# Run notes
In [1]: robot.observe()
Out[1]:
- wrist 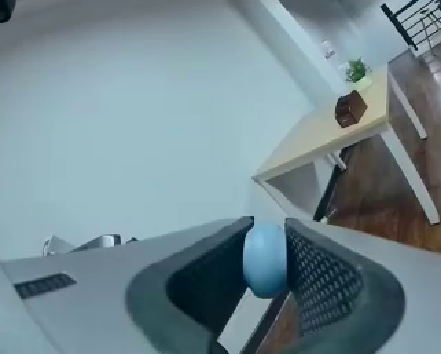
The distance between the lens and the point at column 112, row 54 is 1.21m.
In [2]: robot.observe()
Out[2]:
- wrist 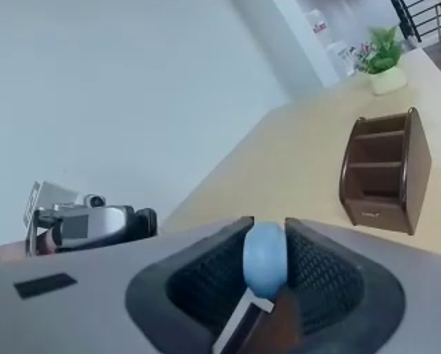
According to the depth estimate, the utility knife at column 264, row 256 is 0.10m from the camera.
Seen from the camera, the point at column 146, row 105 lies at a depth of 0.85m.
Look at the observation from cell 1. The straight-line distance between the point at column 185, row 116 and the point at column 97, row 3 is 1.13m.
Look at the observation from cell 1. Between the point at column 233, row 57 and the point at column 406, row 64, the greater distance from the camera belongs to the point at column 406, row 64.
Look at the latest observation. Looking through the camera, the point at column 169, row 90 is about 0.91m away.
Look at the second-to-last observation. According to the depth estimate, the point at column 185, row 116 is 1.39m from the camera.
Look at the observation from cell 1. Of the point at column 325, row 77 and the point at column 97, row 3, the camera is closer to the point at column 97, row 3.
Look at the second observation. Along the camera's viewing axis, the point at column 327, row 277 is 0.08m out.
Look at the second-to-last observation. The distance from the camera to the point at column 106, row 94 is 1.18m.
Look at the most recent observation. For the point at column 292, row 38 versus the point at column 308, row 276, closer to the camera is the point at column 308, row 276.
